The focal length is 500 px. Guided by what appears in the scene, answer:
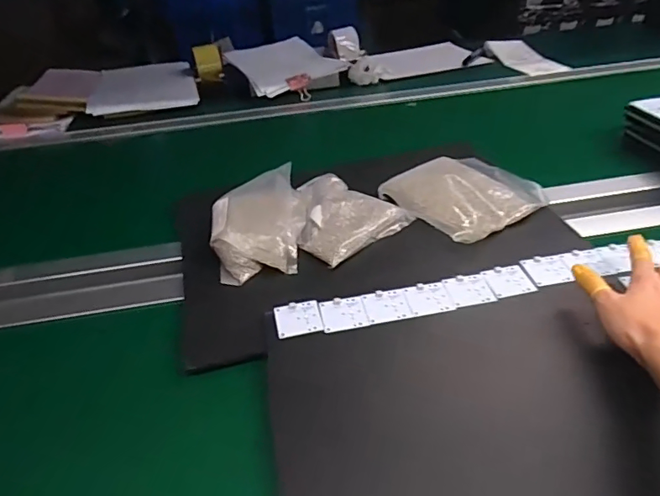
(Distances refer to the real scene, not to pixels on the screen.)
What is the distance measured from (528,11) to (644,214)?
184.6cm

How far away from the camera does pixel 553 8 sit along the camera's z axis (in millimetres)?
2165

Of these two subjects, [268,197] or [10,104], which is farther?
[10,104]

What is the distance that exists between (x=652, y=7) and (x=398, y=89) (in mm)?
826

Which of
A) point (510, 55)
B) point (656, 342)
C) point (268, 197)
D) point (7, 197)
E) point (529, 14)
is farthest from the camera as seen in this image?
point (529, 14)

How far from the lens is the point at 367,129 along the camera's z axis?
3.402 feet

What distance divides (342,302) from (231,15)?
6.459 feet

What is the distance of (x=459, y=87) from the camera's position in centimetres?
108.3

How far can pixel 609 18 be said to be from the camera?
217.3 cm

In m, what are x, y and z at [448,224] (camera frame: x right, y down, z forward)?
(0.153, -0.030, 0.637)

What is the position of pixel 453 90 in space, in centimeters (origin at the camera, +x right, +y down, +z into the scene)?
(26.7, -34.2, 107.7)

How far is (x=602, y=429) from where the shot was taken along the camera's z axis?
0.52m

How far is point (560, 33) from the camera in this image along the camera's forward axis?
2.22 meters

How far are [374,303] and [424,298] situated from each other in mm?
55

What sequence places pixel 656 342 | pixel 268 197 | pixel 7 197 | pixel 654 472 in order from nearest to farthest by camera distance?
pixel 656 342 → pixel 654 472 → pixel 268 197 → pixel 7 197

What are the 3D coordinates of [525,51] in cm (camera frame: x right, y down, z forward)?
(47.1, -47.3, 119.6)

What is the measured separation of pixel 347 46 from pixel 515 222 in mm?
728

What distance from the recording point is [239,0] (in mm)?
2110

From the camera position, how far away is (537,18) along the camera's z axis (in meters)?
2.19

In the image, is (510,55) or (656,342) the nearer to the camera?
(656,342)

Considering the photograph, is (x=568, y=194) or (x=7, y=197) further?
(x=7, y=197)

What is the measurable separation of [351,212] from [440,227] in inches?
4.60

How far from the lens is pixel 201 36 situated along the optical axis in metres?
2.17
